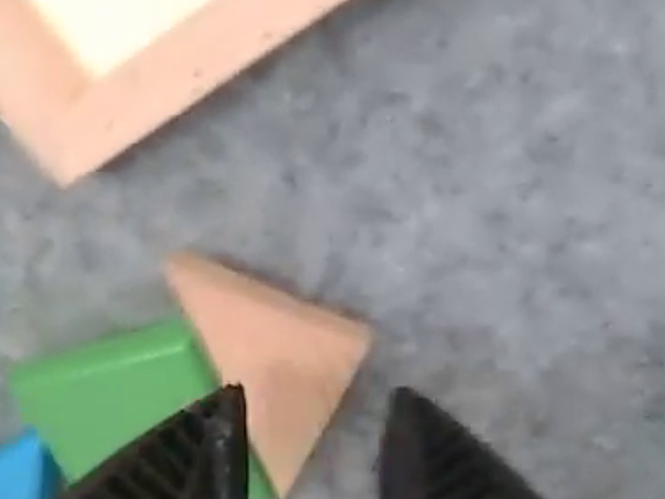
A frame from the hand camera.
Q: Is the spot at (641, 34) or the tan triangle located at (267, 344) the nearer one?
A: It looks like the spot at (641, 34) is nearer.
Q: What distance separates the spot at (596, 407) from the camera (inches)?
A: 5.6in from the camera.
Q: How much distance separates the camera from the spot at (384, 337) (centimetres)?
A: Close to 13.7cm.
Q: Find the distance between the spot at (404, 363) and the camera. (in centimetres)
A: Maybe 13.9cm.
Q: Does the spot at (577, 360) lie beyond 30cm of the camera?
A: no
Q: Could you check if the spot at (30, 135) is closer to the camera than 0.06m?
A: no
